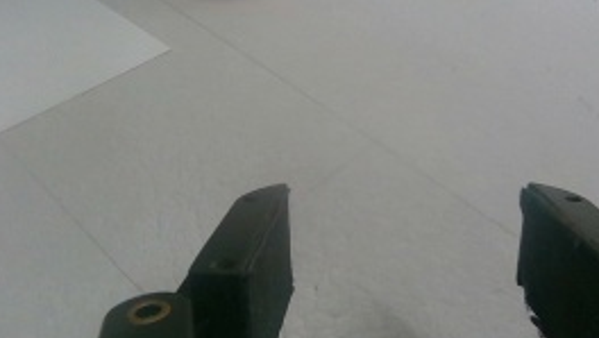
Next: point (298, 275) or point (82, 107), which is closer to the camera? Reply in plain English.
Between point (298, 275) and point (82, 107), the lens is nearest to point (298, 275).

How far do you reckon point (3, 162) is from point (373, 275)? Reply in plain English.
A string stretched from point (3, 162) to point (373, 275) would measure 4.8 inches.

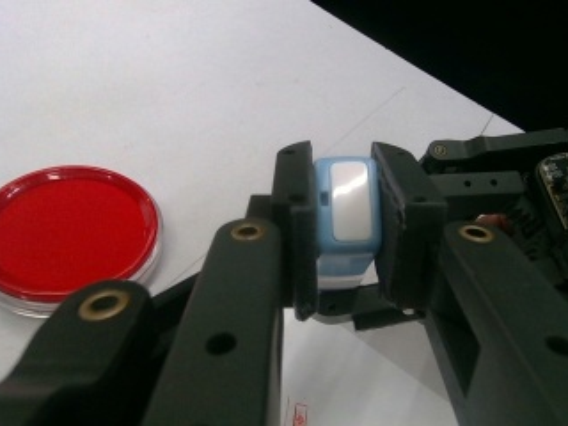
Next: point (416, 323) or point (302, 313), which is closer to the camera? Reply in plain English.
Between point (416, 323) and point (302, 313), the lens is nearest to point (302, 313).

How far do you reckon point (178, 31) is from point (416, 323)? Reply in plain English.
A string stretched from point (178, 31) to point (416, 323) would measure 12.0 inches.

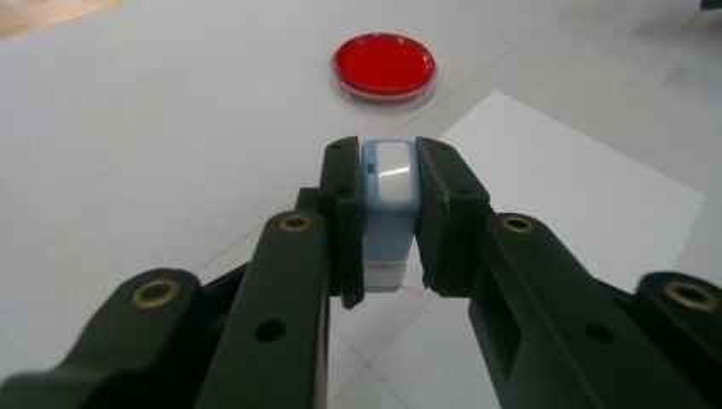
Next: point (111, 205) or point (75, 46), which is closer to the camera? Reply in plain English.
Between point (111, 205) and point (75, 46), the lens is nearest to point (111, 205).

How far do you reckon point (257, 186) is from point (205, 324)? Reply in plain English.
A string stretched from point (257, 186) to point (205, 324) would measure 6.3 inches.

